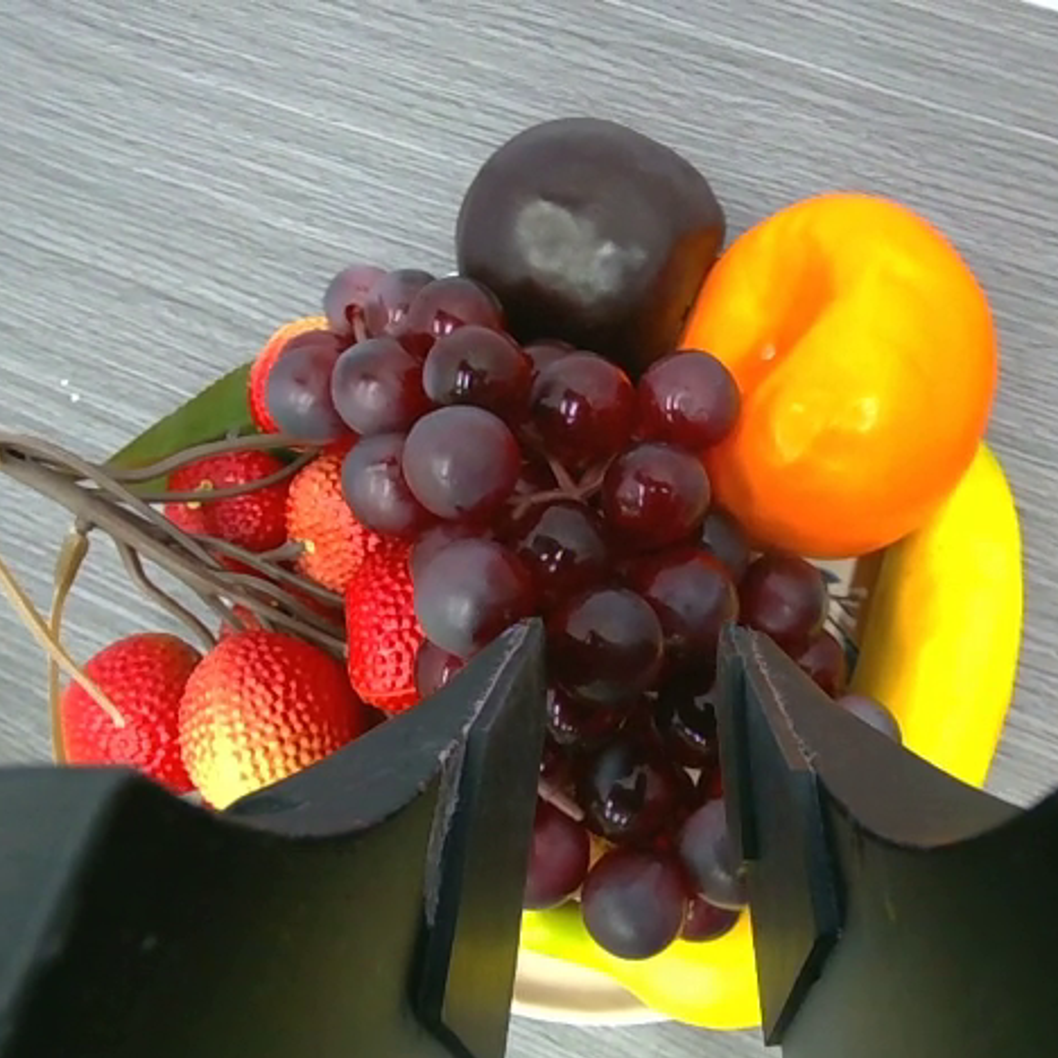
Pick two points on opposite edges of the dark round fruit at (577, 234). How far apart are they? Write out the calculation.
Physical span ≈ 5.8 cm
Edge pixels: (471, 185), (697, 290)
Span in pixels = sqrt((697 - 471)^2 + (290 - 185)^2) = 249 px
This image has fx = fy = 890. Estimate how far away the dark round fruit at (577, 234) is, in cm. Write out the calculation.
Depth = focal length * physical span / span in pixels = 890 * 5.8 / 249 = 20.7 cm
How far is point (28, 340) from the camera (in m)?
0.281
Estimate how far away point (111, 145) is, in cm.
29.0
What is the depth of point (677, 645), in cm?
16.2
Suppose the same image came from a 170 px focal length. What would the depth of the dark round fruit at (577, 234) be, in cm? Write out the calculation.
Depth = focal length * physical span / span in pixels = 170 * 5.8 / 249 = 4.0 cm
